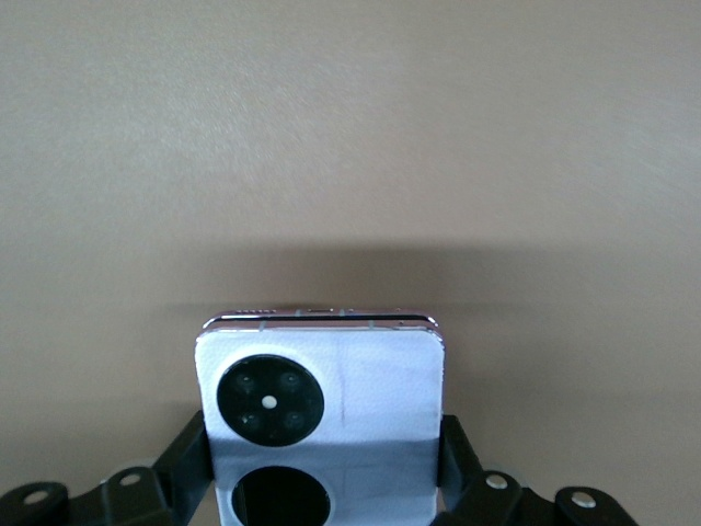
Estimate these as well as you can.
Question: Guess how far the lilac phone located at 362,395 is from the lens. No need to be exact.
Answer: Around 128 mm.

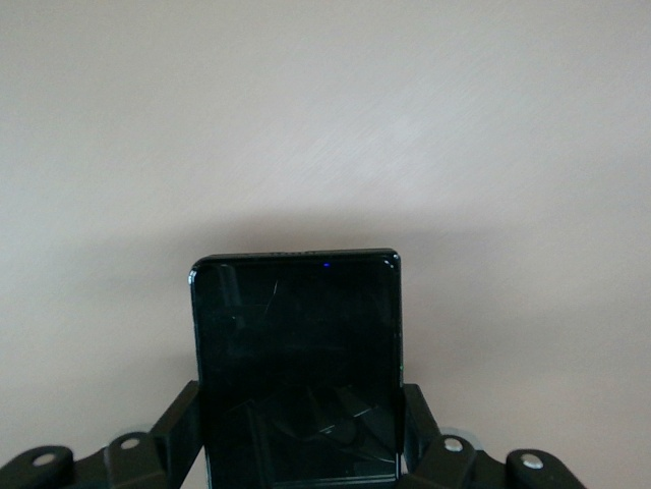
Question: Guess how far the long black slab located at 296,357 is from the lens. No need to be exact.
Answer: Around 133 mm.

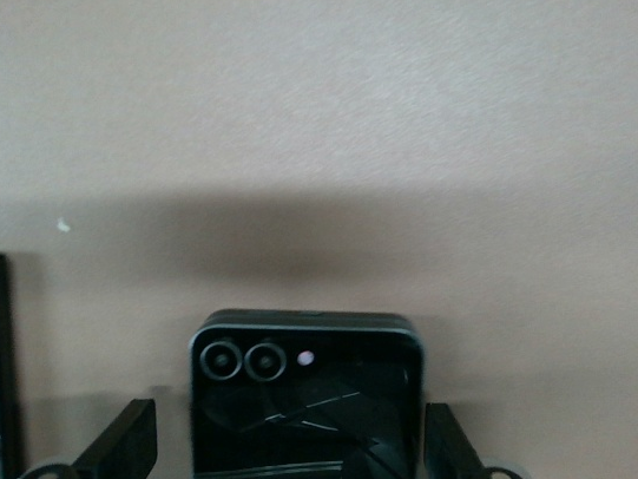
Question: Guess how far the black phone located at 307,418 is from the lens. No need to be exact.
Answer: Around 140 mm.

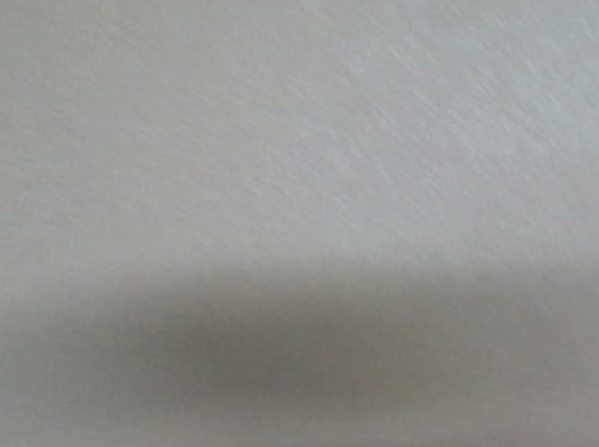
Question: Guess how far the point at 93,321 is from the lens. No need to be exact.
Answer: Around 196 mm.

